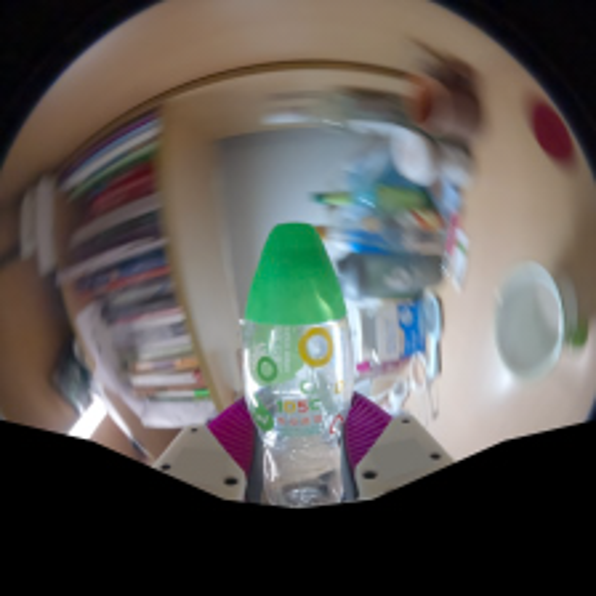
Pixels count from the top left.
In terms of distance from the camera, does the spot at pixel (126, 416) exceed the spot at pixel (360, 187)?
Yes.

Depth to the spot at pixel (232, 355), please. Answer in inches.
Its depth is about 20.2 inches.

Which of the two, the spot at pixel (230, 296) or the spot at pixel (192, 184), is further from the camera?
That's the spot at pixel (230, 296).

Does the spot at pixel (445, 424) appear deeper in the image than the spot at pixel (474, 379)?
Yes.

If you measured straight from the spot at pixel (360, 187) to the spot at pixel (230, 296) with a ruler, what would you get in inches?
That's roughly 15.1 inches.

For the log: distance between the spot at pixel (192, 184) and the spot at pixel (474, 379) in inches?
Roughly 23.0 inches in a straight line.

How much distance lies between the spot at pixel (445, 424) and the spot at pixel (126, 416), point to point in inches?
Around 33.8 inches.

